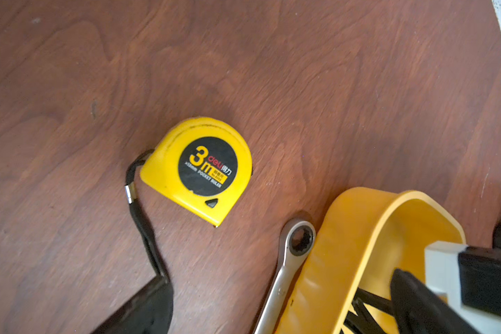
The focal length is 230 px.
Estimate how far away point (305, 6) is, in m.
0.19
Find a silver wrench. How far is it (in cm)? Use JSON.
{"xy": [297, 236], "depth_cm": 21.0}
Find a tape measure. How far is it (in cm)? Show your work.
Position in the image: (197, 167)
Edges: (163, 138), (243, 190)
Size in the image = √((243 − 163)² + (190 − 138)²) = 95 px
True size ≈ 5.6 cm
Distance = focal length × true size / size in the image = 230 × 5.6 / 95 = 13.6 cm
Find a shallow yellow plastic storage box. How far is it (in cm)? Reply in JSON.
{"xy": [377, 231], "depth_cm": 16.8}
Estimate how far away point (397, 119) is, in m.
0.27
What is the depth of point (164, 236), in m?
0.16
